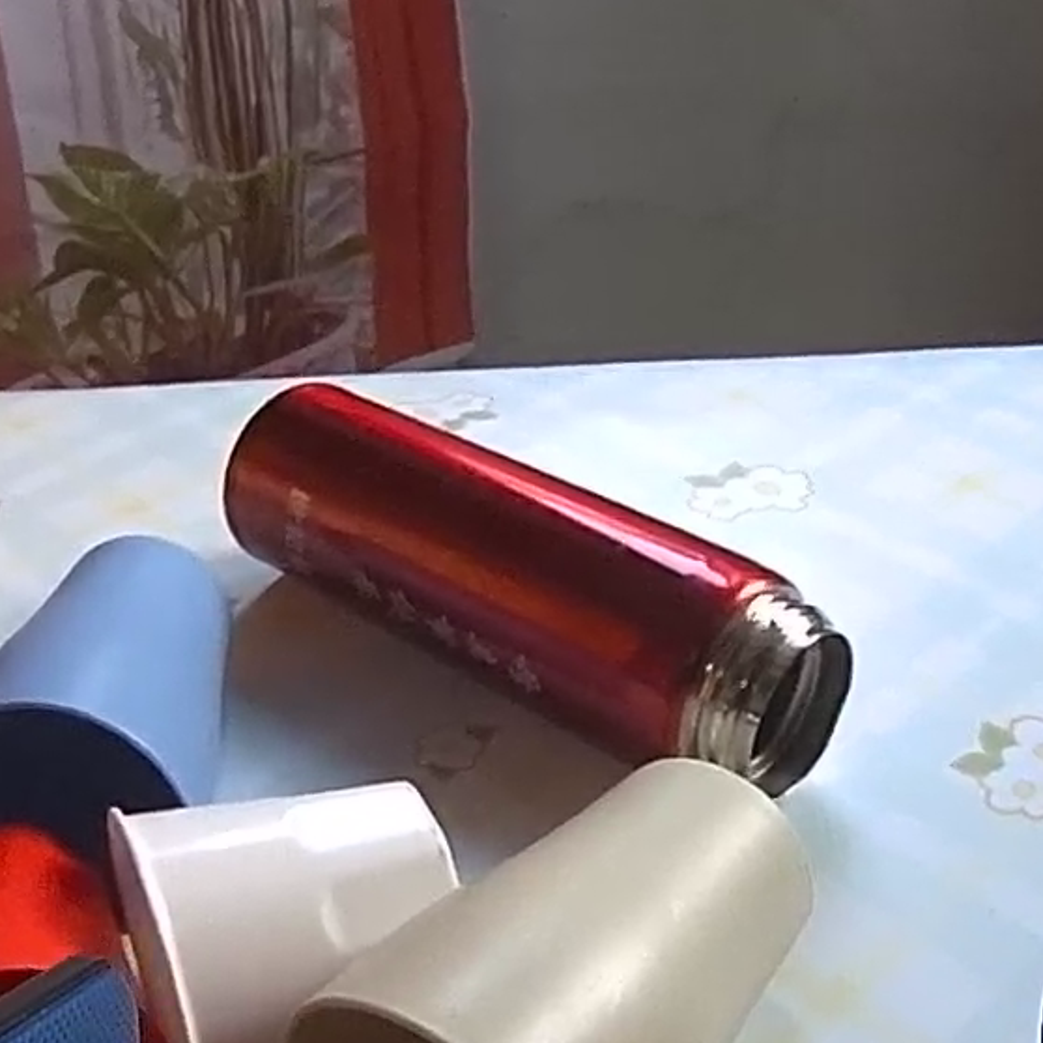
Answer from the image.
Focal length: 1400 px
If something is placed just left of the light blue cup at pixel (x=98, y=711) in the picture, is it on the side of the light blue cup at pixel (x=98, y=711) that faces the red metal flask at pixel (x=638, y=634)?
no

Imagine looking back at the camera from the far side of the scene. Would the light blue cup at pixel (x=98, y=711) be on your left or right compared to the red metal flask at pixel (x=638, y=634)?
right

